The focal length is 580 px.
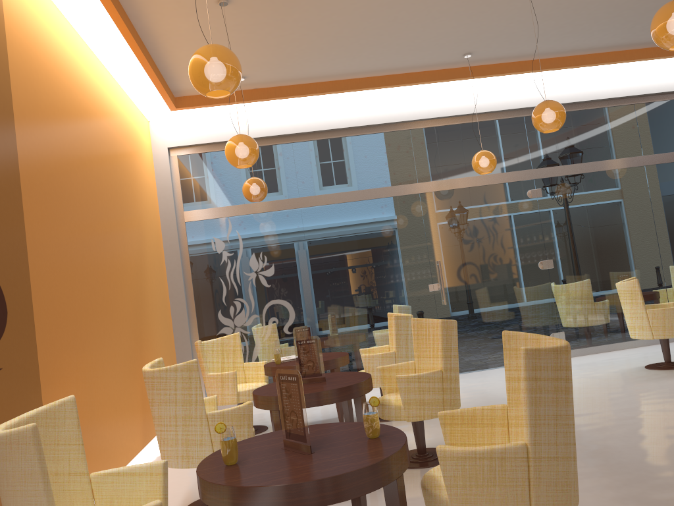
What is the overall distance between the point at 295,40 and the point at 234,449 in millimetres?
4889

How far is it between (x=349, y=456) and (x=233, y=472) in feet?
1.46

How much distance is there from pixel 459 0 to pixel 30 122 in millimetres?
4097

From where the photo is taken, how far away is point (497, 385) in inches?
265

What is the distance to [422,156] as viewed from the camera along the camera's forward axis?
8.04 m

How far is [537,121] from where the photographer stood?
17.3ft

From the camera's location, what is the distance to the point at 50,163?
4127 mm

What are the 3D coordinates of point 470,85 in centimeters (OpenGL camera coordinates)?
(183, 230, -802)

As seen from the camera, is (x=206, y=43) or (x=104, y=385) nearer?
(x=104, y=385)

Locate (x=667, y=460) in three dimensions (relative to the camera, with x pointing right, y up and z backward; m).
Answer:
(2.04, -1.29, -3.62)

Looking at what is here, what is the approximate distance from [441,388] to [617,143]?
587 cm

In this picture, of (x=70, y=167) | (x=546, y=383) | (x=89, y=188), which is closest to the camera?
(x=546, y=383)

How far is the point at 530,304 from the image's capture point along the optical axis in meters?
8.00

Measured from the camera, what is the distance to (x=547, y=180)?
321 inches

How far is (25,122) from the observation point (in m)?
3.79

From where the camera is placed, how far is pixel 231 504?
2.07 meters

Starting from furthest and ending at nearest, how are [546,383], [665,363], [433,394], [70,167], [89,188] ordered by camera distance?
[665,363] > [89,188] > [70,167] > [433,394] > [546,383]

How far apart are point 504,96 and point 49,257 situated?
20.9 ft

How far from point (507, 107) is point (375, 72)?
6.61 feet

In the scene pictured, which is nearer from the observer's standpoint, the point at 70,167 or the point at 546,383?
the point at 546,383

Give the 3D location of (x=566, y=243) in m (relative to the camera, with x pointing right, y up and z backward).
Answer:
(3.19, 0.13, -8.11)

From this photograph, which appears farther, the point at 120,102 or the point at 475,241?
the point at 475,241

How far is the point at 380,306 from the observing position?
25.7 ft
